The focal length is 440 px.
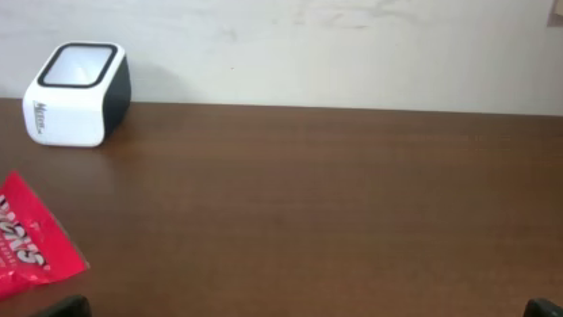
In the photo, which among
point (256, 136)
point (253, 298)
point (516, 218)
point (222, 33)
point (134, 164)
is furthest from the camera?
point (222, 33)

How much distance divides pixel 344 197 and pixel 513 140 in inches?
10.66

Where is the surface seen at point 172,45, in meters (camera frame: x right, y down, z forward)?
(-0.145, -0.151, 0.595)

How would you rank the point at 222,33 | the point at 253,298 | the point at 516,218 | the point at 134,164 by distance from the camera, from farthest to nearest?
the point at 222,33
the point at 134,164
the point at 516,218
the point at 253,298

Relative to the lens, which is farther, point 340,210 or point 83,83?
point 83,83

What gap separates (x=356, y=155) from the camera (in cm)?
50.6

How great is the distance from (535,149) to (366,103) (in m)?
0.227

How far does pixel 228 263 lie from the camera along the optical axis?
35.0cm

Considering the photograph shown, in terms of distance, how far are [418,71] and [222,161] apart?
303 millimetres

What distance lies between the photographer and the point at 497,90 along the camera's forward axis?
0.605 metres

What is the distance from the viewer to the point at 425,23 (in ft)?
1.857

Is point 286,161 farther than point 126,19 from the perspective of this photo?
No

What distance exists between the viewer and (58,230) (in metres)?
0.352

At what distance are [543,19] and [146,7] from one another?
1.698 feet

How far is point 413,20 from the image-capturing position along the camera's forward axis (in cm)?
56.5

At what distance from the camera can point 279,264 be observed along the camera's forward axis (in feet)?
1.144

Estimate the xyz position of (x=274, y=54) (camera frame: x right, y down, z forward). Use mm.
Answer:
(-9, -140, 595)

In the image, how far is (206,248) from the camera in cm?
36.5

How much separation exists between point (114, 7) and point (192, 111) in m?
0.164

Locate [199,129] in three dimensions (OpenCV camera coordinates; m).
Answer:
(-0.102, -0.037, 0.560)

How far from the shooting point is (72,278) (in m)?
0.335

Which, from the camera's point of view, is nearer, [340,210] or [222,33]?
[340,210]

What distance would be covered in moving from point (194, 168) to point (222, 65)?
0.620 ft
